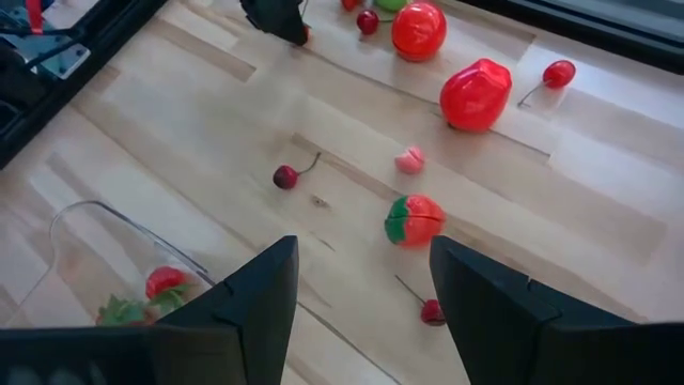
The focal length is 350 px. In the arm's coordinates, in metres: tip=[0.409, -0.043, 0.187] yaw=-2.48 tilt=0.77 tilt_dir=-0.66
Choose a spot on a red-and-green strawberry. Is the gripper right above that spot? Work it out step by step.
Red-and-green strawberry: at (414, 222)
Spot straight below the gripper: (407, 300)
Error right in the image ≈ 0.010 m
Error up in the image ≈ 0.054 m
Image right, in the arm's axes = (cos(yaw), sin(yaw)) = (cos(-2.48), sin(-2.48)) = (-0.789, -0.614)
Image up, in the arm's axes = (-sin(yaw), cos(yaw)) = (0.614, -0.789)
Move = error right × image right + error up × image up = 0.010 × (-0.789, -0.614) + 0.054 × (0.614, -0.789) = (0.025, -0.049) m
Goal = tip + move = (0.409, -0.043) + (0.025, -0.049) = (0.434, -0.092) m
Distance to move = √(0.025² + (-0.049)²) = 0.055 m
Lined up (within 0.02 m)? 0.055 ≥ 0.02, so no
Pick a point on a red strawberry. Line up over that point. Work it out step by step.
Red strawberry: at (167, 277)
Spot straight below the gripper: (407, 300)
Error right in the image ≈ -0.206 m
Error up in the image ≈ 0.020 m
Image right, in the arm's axes = (cos(yaw), sin(yaw)) = (cos(-2.48), sin(-2.48)) = (-0.789, -0.614)
Image up, in the arm's axes = (-sin(yaw), cos(yaw)) = (0.614, -0.789)
Move = error right × image right + error up × image up = -0.206 × (-0.789, -0.614) + 0.020 × (0.614, -0.789) = (0.175, 0.111) m
Goal = tip + move = (0.409, -0.043) + (0.175, 0.111) = (0.584, 0.068) m
Distance to move = √(0.175² + 0.111²) = 0.207 m
Lined up already (within 0.02 m)? 0.207 ≥ 0.02, so no
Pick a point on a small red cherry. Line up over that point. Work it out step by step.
Small red cherry: at (367, 19)
Spot straight below the gripper: (407, 300)
Error right in the image ≈ -0.022 m
Error up in the image ≈ 0.295 m
Image right, in the arm's axes = (cos(yaw), sin(yaw)) = (cos(-2.48), sin(-2.48)) = (-0.789, -0.614)
Image up, in the arm's axes = (-sin(yaw), cos(yaw)) = (0.614, -0.789)
Move = error right × image right + error up × image up = -0.022 × (-0.789, -0.614) + 0.295 × (0.614, -0.789) = (0.198, -0.219) m
Goal = tip + move = (0.409, -0.043) + (0.198, -0.219) = (0.607, -0.262) m
Distance to move = √(0.198² + (-0.219)²) = 0.295 m
Lined up already (within 0.02 m)? 0.295 ≥ 0.02, so no
